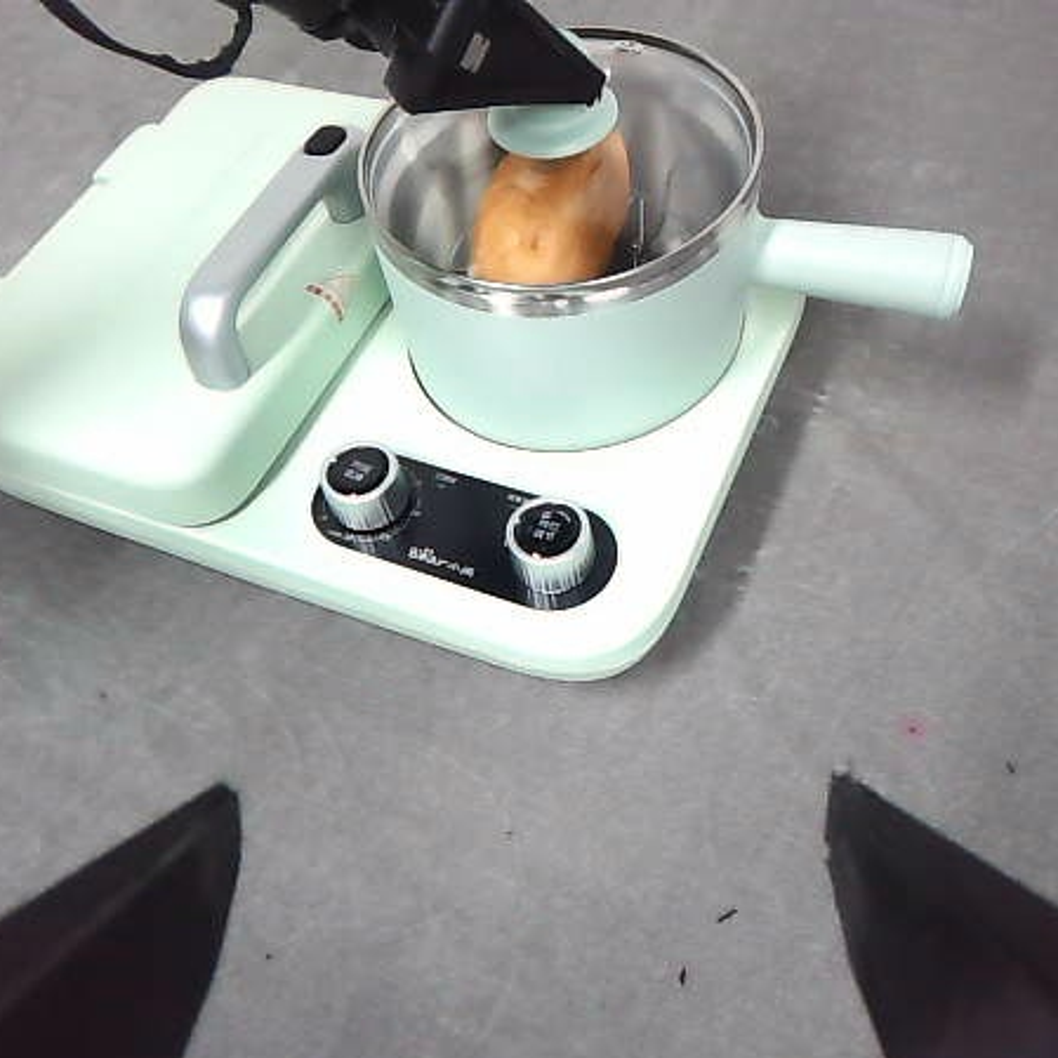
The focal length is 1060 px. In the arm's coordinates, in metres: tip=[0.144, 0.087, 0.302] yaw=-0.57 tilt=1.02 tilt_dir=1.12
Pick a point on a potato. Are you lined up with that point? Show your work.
Potato: pixel (552, 206)
Where the gripper would land if lowered straight down: below the image
Error right in the image ≈ -0.019 m
Error up in the image ≈ 0.317 m
Image right, in the arm's axes = (cos(yaw), sin(yaw)) = (cos(-0.57), sin(-0.57)) = (0.842, -0.540)
Image up, in the arm's axes = (-sin(yaw), cos(yaw)) = (0.540, 0.842)
Move = error right × image right + error up × image up = -0.019 × (0.842, -0.540) + 0.317 × (0.540, 0.842) = (0.155, 0.277) m
Target = tip + move = (0.144, 0.087) + (0.155, 0.277) = (0.299, 0.364) m
Length of the move = √(0.155² + 0.277²) = 0.317 m
Lined up (within 0.02 m)? 0.317 ≥ 0.02, so no
